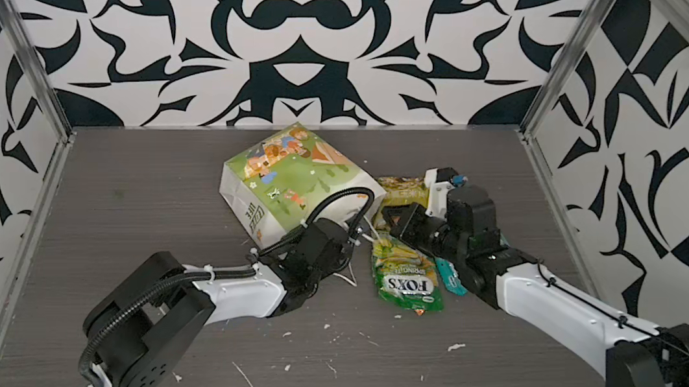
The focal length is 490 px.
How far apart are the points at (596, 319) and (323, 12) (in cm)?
76.4
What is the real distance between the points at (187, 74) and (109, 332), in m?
0.82
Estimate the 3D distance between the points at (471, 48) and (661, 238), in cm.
52.9
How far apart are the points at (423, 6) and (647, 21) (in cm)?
39.6
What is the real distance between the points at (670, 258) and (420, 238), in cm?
45.4
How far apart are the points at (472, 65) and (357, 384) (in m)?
0.76
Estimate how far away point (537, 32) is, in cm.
107.6
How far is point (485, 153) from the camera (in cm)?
122.7
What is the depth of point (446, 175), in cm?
81.6
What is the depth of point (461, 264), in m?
0.69
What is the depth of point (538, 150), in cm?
125.8
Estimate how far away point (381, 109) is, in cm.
123.9
